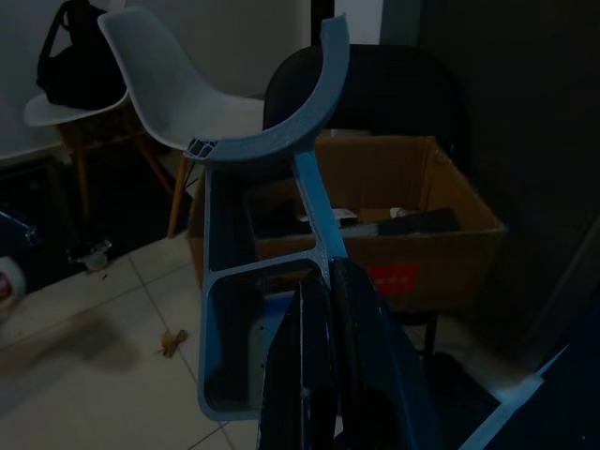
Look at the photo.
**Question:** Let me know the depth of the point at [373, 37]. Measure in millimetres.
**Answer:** Maybe 735 millimetres.

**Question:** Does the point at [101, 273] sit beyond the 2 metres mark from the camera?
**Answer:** no

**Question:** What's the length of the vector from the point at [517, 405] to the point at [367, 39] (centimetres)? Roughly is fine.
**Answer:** Straight line: 79 centimetres.

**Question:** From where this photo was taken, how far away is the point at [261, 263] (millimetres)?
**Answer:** Estimated at 112 millimetres.

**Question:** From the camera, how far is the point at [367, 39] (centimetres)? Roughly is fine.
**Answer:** Around 75 centimetres.

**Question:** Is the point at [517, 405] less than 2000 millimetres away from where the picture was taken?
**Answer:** yes

